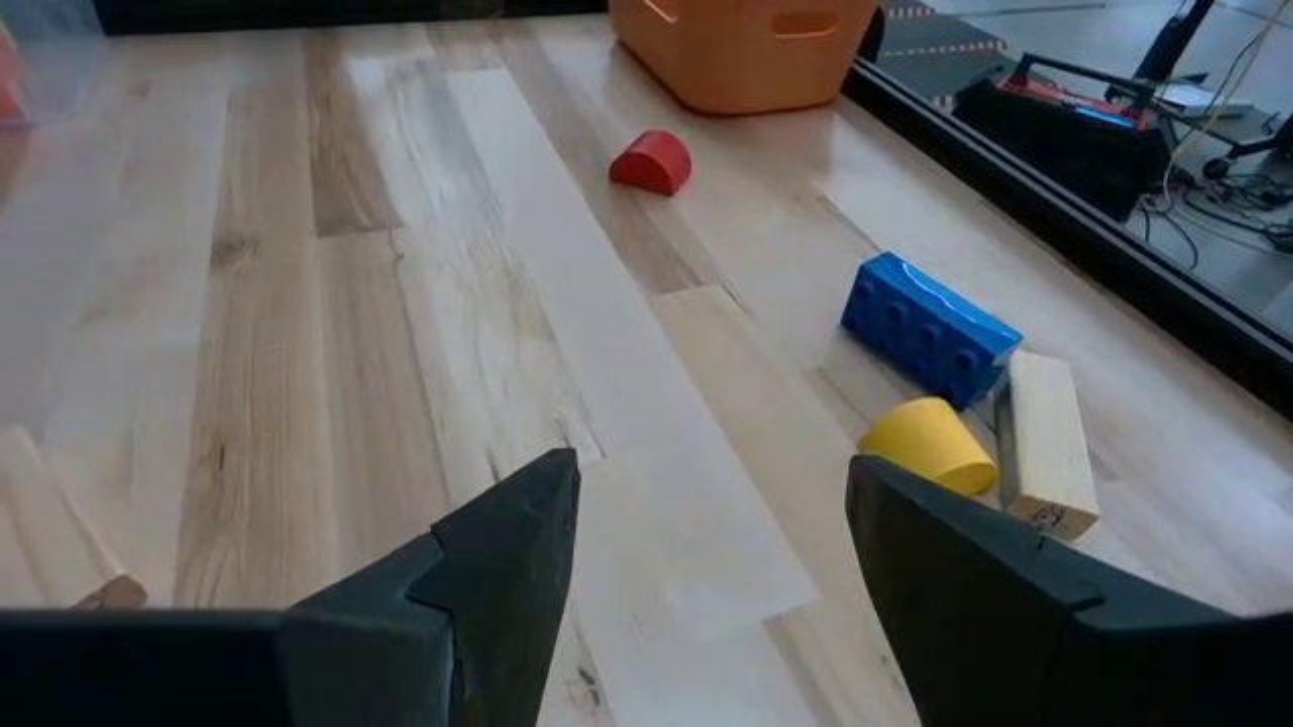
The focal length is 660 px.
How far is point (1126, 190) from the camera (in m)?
1.715
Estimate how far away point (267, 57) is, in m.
0.447
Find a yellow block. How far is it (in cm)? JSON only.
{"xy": [922, 437], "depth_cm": 22.2}
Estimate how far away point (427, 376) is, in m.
0.248
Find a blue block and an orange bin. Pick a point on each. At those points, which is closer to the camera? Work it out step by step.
Blue block: pixel (914, 322), depth ≈ 25.6 cm
Orange bin: pixel (752, 57), depth ≈ 39.6 cm
Depths: 25.6 < 39.6
Closer to the camera: blue block
